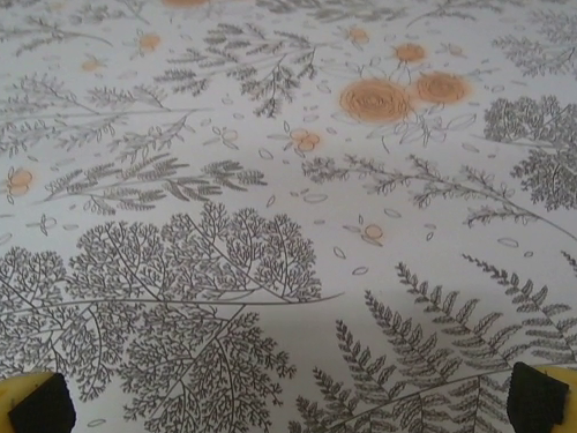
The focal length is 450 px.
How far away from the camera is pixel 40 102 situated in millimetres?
262

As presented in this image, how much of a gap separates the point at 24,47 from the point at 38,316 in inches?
8.22

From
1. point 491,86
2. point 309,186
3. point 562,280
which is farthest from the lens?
point 491,86

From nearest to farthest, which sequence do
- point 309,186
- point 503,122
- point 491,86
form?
point 309,186 < point 503,122 < point 491,86

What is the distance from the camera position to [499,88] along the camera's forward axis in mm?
266

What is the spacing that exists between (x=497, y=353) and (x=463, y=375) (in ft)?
0.06

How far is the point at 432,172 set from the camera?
22.5 cm

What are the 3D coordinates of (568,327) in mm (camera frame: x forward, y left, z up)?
(173, -109, -43)

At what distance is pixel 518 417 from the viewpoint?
0.303 feet

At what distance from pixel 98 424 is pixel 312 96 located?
19.5cm

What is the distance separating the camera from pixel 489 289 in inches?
7.25

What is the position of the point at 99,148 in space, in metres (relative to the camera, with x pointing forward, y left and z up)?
(0.237, 0.100, 0.036)

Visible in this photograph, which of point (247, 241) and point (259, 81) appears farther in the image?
point (259, 81)

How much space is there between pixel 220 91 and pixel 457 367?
19.3 cm

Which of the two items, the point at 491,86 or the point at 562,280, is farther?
the point at 491,86

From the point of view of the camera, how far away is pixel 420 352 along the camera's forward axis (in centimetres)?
16.8

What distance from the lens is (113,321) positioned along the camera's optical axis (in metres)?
0.18

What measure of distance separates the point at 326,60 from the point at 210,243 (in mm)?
151

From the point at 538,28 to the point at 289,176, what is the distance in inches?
8.66

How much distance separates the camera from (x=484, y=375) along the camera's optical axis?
162 millimetres

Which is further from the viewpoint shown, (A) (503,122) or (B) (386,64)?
(B) (386,64)

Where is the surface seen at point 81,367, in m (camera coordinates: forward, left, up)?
(0.165, 0.077, -0.056)

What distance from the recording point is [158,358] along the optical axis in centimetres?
16.7
